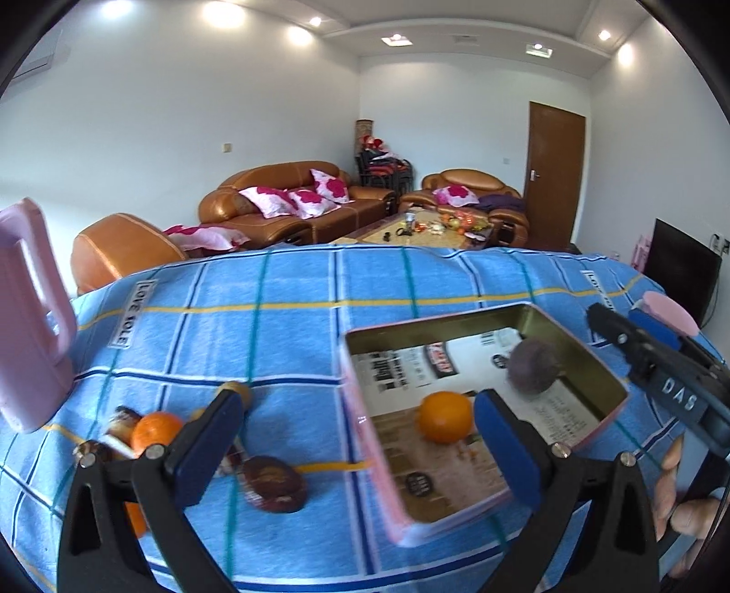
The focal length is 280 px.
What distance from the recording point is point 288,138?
2.656m

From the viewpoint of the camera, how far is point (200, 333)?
238 millimetres

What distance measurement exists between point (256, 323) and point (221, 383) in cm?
6.7

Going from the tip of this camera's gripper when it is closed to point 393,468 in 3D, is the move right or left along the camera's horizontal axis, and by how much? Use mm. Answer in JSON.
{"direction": "right", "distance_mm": 23}

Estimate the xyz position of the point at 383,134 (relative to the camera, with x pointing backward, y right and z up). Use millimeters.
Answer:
(-3675, 412, 2739)

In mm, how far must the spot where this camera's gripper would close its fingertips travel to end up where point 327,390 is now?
93

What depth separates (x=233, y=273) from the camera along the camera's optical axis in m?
0.286

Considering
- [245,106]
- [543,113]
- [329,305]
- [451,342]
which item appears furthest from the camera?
[543,113]

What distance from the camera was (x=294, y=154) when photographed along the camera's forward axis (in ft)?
9.245

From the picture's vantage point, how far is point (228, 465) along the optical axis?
13.7 centimetres

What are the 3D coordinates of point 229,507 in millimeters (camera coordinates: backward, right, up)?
(-127, -78, -119)

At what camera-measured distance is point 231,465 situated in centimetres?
13.9

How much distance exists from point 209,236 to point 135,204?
1.087 metres

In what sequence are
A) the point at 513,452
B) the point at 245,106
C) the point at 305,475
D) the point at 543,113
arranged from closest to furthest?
the point at 513,452 < the point at 305,475 < the point at 245,106 < the point at 543,113

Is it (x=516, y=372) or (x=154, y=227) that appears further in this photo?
(x=154, y=227)

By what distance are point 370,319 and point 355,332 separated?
0.058 m

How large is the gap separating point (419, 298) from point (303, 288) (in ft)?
0.395

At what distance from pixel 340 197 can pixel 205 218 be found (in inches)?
55.52

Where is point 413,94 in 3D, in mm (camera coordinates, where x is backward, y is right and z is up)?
(-3178, 849, 3253)

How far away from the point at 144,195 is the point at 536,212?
179.50 inches

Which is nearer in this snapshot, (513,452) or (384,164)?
(513,452)

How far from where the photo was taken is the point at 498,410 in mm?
87

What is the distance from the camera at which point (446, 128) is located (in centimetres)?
324.7

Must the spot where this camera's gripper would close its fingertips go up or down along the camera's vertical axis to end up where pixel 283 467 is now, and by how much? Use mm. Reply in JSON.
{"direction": "down", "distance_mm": 55}

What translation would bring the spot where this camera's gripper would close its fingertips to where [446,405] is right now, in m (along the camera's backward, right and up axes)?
(-0.035, 0.058, -0.025)

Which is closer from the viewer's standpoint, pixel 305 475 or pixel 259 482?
pixel 259 482

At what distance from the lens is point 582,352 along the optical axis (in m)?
0.184
